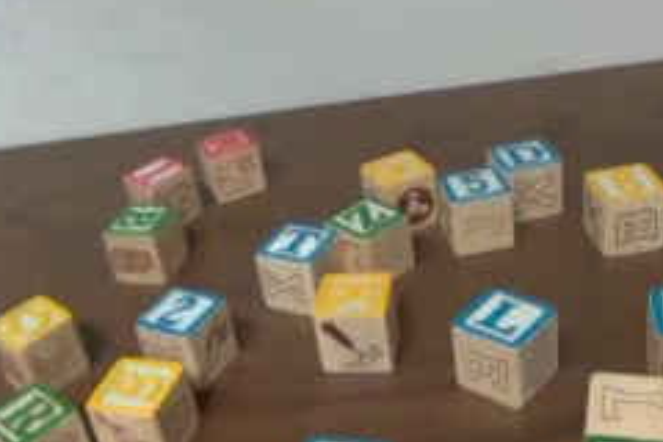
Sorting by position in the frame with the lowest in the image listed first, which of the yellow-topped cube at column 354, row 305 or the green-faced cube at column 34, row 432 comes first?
The green-faced cube
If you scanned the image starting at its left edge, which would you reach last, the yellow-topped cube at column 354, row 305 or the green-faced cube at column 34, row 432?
The yellow-topped cube
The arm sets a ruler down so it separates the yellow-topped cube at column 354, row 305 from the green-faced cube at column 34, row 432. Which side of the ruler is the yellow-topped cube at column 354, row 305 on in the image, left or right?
Right
